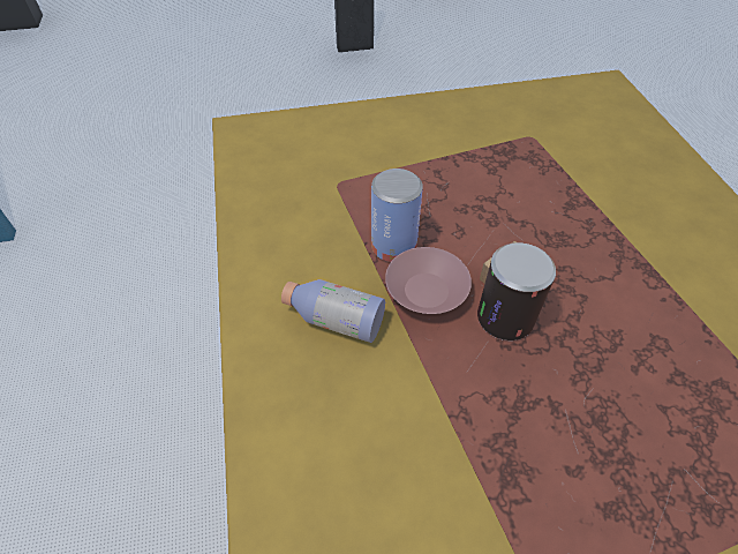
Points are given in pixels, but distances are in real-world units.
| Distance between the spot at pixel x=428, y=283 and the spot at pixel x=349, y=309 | 13.6 cm |
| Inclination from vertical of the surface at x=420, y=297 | 90° |
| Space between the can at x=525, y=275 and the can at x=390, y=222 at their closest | 12.0 cm |
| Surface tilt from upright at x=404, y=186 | 90° |
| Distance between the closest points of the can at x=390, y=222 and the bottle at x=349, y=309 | 8.6 cm |
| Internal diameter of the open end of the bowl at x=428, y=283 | 11.0 cm |
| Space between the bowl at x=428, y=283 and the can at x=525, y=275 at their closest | 1.6 cm |
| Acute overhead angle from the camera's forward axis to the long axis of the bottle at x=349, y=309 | 69° |
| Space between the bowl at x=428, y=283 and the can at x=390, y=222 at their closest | 0.6 cm |
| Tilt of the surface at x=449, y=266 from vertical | 47° |
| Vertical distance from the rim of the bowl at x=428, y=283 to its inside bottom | 2.4 cm |
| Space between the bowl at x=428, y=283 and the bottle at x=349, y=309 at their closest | 1.2 cm |
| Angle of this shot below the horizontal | 51° |
